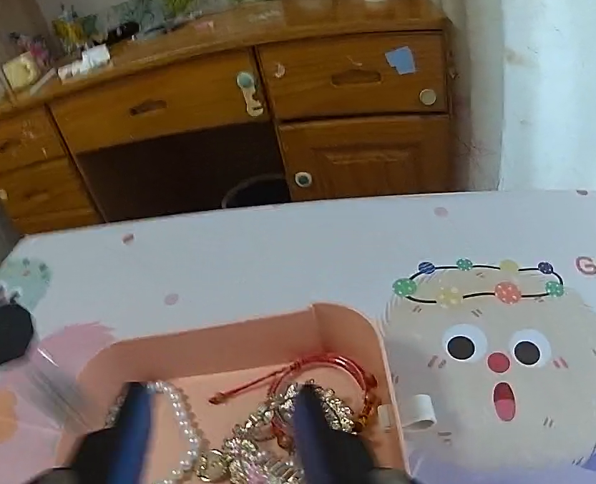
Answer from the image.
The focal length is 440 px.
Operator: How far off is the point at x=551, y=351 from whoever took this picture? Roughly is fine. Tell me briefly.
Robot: Close to 24 cm.
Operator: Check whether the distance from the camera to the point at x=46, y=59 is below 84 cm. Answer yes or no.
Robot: No
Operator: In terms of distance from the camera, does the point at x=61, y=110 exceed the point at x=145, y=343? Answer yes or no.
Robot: Yes
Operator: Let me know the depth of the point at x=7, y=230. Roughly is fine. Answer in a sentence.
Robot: It's 116 cm away.
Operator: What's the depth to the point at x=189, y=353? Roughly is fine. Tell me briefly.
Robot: 26 cm or so.
